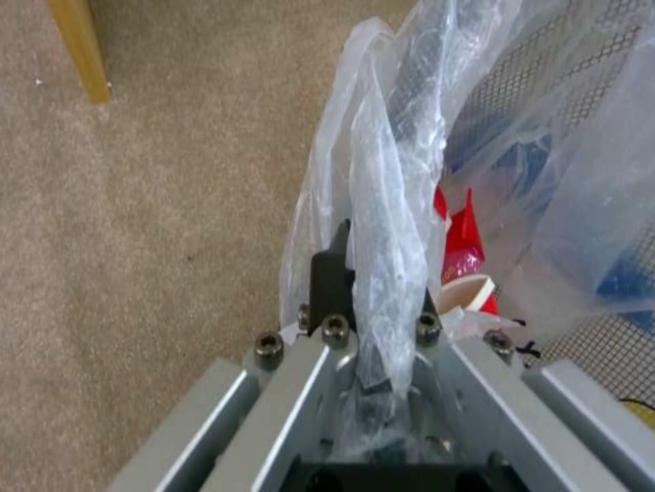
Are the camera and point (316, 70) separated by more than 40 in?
no
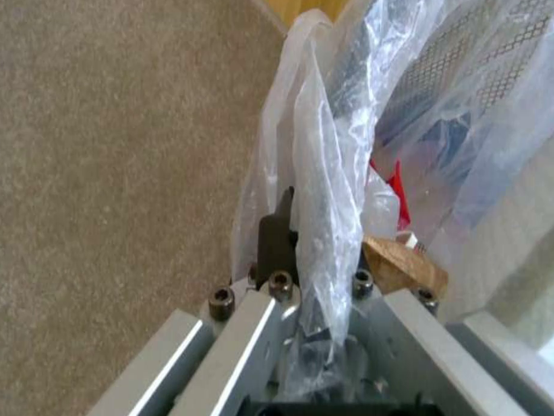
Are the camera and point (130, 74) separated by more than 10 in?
yes
